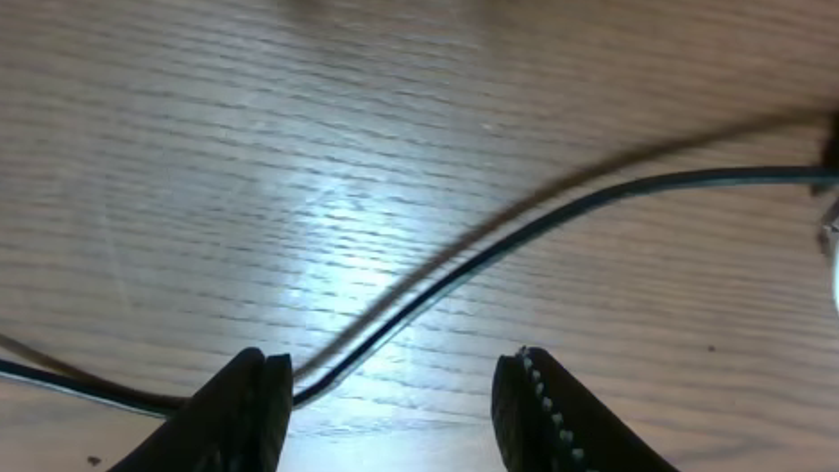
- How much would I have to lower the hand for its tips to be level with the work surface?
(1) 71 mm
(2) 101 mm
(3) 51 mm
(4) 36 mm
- (1)
